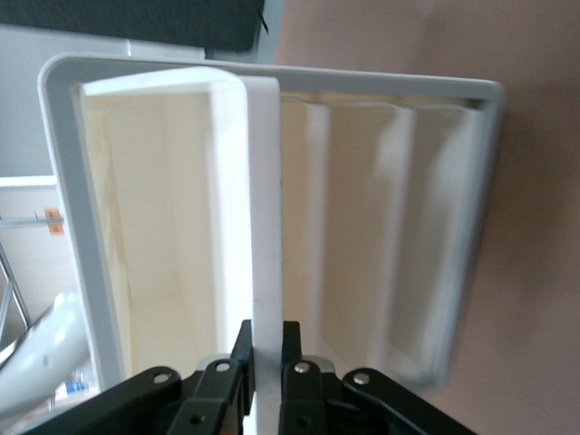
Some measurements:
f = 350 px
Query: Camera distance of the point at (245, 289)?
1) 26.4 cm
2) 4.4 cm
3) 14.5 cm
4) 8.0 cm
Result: 3
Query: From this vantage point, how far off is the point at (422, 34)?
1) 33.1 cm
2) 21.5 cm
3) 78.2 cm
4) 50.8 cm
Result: 1
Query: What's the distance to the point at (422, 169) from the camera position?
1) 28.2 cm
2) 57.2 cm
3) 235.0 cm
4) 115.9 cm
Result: 1
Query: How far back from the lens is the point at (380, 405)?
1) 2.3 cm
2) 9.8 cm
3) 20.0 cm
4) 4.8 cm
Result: 2
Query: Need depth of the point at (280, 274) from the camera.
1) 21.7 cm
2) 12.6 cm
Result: 2
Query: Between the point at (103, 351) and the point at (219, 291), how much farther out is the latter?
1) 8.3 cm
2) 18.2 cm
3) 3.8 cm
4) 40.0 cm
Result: 1
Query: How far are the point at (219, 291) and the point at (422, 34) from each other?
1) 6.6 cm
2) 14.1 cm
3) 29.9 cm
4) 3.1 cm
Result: 3
